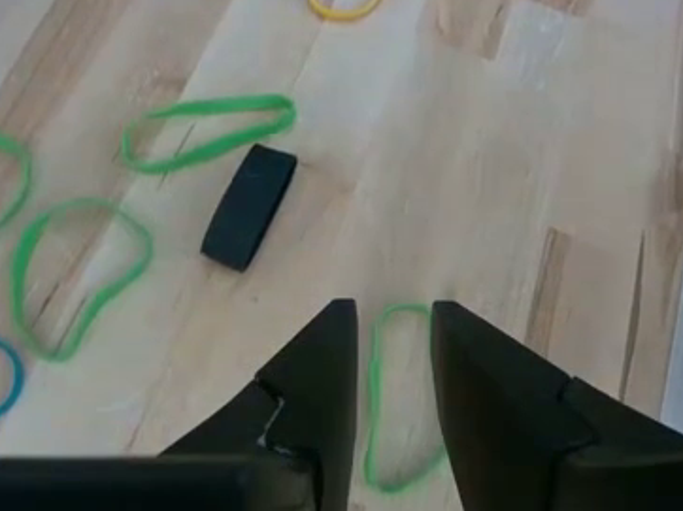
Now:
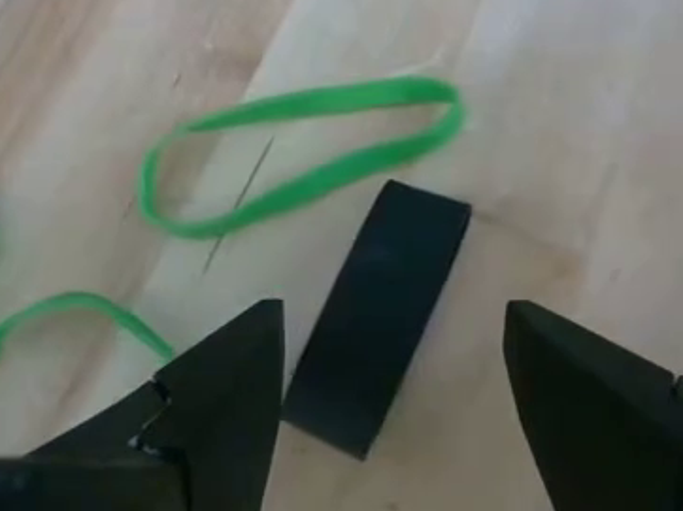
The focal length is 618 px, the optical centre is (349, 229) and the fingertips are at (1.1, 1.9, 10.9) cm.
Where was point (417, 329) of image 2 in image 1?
[271, 213]
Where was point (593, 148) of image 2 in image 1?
[361, 132]
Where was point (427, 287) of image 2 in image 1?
[274, 191]
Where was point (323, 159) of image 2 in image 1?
[222, 134]
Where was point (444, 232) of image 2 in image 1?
[283, 167]
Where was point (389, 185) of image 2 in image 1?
[255, 146]
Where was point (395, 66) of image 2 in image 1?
[260, 88]
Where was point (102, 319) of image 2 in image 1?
[102, 213]
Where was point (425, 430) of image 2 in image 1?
[274, 260]
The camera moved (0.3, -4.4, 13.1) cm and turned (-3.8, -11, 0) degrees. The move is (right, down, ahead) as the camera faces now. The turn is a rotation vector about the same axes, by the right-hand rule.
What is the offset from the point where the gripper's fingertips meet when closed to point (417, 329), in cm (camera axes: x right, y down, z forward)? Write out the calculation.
In image 1: (271, 213)
Lens distortion: small
With the camera's turn undone = (271, 213) rotated by (3.8, 11, 0) degrees = (390, 172)
Shift in y = 172 - 329 = -157 px
Pixels from centre = 172 - 229 = -57 px
Depth = (focal length * move down - pixels from centre * move ahead) / shift = (618 * (-4.4) - (-57) * 13.1) / (-157) = (-2719.2 - (-746.7)) / (-157) = -1972.5 / (-157) = 12.6 cm
Right of the camera = (x - centre x) * depth / focal length = (417 - 349) * 12.6 / 618 = 1.4 cm
Down from the camera = (y - centre y) * depth / focal length = (329 - 229) * 12.6 / 618 = 2.0 cm
Offset = (right, down, depth) - fingertips = (1.4, 2.0, 12.6) - (1.1, 1.9, 10.9) = (0.3, 0.1, 1.7) cm
Between the fingers? maybe
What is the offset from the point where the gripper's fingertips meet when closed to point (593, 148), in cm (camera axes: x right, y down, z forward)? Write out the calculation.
In image 1: (361, 132)
Lens distortion: small
With the camera's turn undone = (361, 132) rotated by (3.8, 11, 0) degrees = (483, 87)
Shift in x = 483 - 593 = -110 px
Pixels from centre = 483 - 349 = 134 px
Depth = (focal length * move right - pixels from centre * move ahead) / shift = (618 * 0.3 - 134 * 13.1) / (-110) = (185.4 - 1755.4) / (-110) = -1570 / (-110) = 14.3 cm
Right of the camera = (x - centre x) * depth / focal length = (593 - 349) * 14.3 / 618 = 5.6 cm
Down from the camera = (y - centre y) * depth / focal length = (148 - 229) * 14.3 / 618 = -1.9 cm
Offset = (right, down, depth) - fingertips = (5.6, -1.9, 14.3) - (1.1, 1.9, 10.9) = (4.5, -3.8, 3.4) cm
Between the fingers? no
